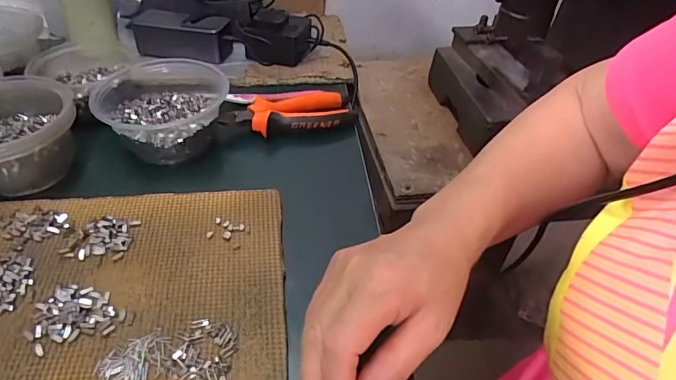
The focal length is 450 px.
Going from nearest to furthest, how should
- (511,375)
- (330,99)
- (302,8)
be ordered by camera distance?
(511,375) < (330,99) < (302,8)

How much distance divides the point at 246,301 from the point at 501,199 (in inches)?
7.71

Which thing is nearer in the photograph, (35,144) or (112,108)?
(35,144)

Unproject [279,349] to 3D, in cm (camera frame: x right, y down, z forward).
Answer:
(-4.0, 10.7, 30.4)

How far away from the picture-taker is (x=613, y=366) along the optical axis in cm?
20.7

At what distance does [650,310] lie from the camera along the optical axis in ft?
0.657

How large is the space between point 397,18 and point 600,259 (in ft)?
1.951

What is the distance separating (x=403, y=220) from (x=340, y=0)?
48.0 centimetres

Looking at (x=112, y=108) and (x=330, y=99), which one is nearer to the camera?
(x=112, y=108)

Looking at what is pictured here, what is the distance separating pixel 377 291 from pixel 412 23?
61.8 cm

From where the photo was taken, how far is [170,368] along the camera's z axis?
0.286 meters

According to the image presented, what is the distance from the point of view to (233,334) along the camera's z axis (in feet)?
1.008

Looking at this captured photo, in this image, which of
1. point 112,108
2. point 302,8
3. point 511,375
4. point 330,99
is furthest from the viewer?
point 302,8

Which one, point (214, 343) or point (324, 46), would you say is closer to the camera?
point (214, 343)

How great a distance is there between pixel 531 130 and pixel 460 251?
0.408ft

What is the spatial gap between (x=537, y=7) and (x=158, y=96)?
1.343ft

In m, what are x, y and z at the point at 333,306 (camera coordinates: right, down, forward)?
(-0.003, 0.065, 0.255)

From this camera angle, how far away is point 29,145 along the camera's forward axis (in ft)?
1.176

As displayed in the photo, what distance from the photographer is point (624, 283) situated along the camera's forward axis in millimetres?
215

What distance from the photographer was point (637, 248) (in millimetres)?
220

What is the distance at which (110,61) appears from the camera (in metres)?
0.522

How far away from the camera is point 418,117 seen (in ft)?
1.850

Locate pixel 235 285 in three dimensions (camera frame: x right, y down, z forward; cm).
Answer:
(-7.9, 7.3, 33.8)
